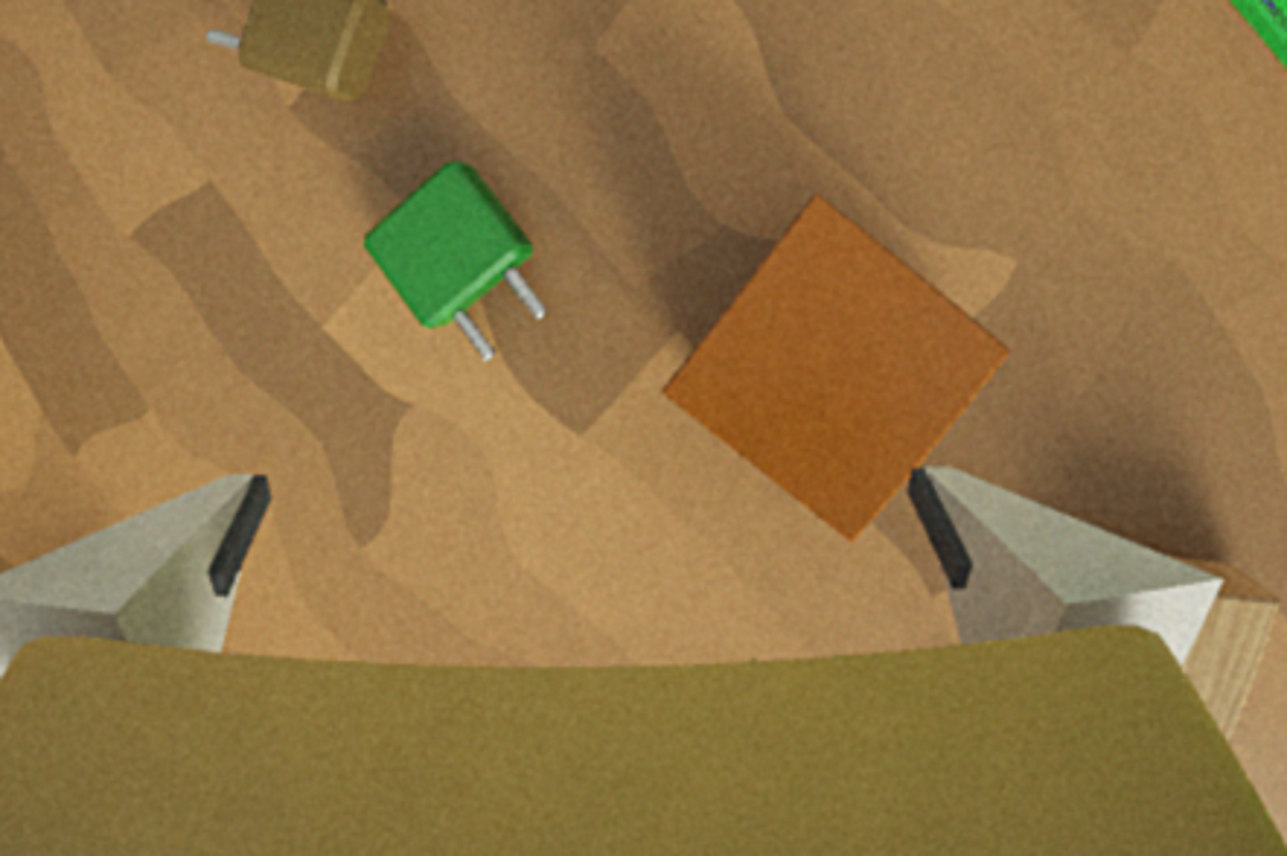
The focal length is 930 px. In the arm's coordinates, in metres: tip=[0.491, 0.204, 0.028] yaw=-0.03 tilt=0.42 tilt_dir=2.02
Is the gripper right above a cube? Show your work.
Cube: at (837, 368)
Spot straight below the gripper: (668, 390)
Offset right in the image ≈ 0.043 m
Offset up in the image ≈ 0.013 m
Image right, in the arm's axes = (cos(yaw), sin(yaw)) = (cos(-0.03), sin(-0.03)) = (1.000, -0.030)
Image up, in the arm's axes = (-sin(yaw), cos(yaw)) = (0.030, 1.000)
Move = offset right × image right + offset up × image up = 0.043 × (1.000, -0.030) + 0.013 × (0.030, 1.000) = (0.043, 0.012) m
Target = tip + move = (0.491, 0.204) + (0.043, 0.012) = (0.534, 0.216) m
Length of the move = √(0.043² + 0.012²) = 0.045 m
Lined up (within 0.02 m)? 0.045 ≥ 0.02, so no
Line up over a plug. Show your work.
Plug: at (452, 251)
Spot straight below the gripper: (668, 390)
Offset right in the image ≈ -0.056 m
Offset up in the image ≈ 0.039 m
Image right, in the arm's axes = (cos(yaw), sin(yaw)) = (cos(-0.03), sin(-0.03)) = (1.000, -0.030)
Image up, in the arm's axes = (-sin(yaw), cos(yaw)) = (0.030, 1.000)
Move = offset right × image right + offset up × image up = -0.056 × (1.000, -0.030) + 0.039 × (0.030, 1.000) = (-0.055, 0.041) m
Target = tip + move = (0.491, 0.204) + (-0.055, 0.041) = (0.436, 0.245) m
Length of the move = √((-0.055)² + 0.041²) = 0.069 m
Lined up before moving (within 0.02 m)? 0.069 ≥ 0.02, so no
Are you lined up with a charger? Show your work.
Charger: at (310, 33)
Spot straight below the gripper: (668, 390)
Offset right in the image ≈ -0.097 m
Offset up in the image ≈ 0.102 m
Image right, in the arm's axes = (cos(yaw), sin(yaw)) = (cos(-0.03), sin(-0.03)) = (1.000, -0.030)
Image up, in the arm's axes = (-sin(yaw), cos(yaw)) = (0.030, 1.000)
Move = offset right × image right + offset up × image up = -0.097 × (1.000, -0.030) + 0.102 × (0.030, 1.000) = (-0.094, 0.105) m
Target = tip + move = (0.491, 0.204) + (-0.094, 0.105) = (0.397, 0.309) m
Length of the move = √((-0.094)² + 0.105²) = 0.141 m
Lined up (within 0.02 m)? 0.141 ≥ 0.02, so no
